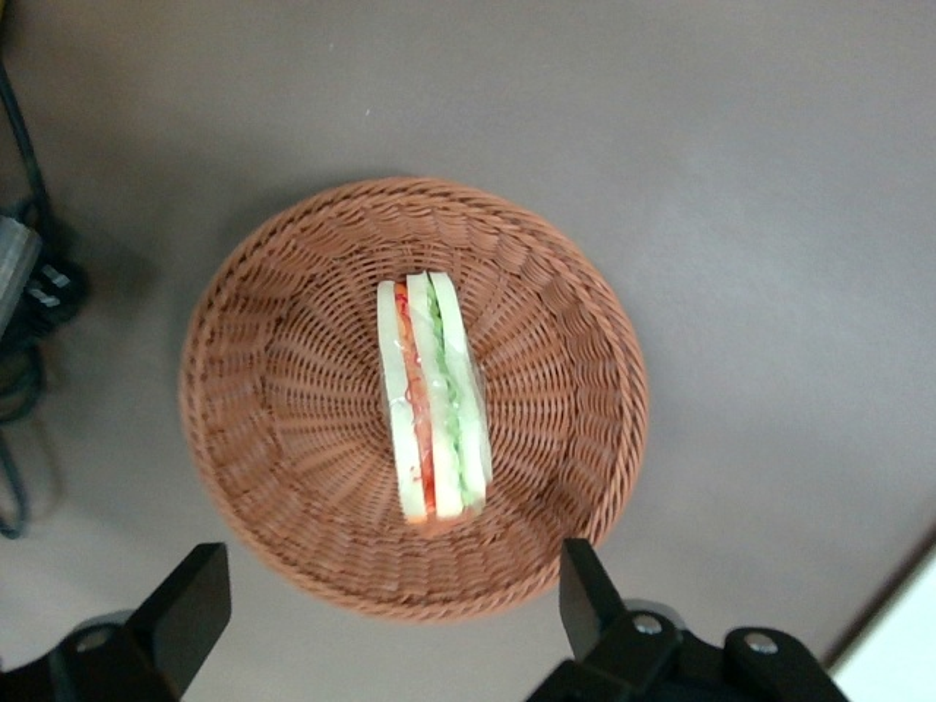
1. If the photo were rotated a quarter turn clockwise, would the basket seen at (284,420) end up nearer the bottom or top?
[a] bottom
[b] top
b
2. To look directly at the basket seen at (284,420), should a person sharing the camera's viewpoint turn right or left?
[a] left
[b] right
a
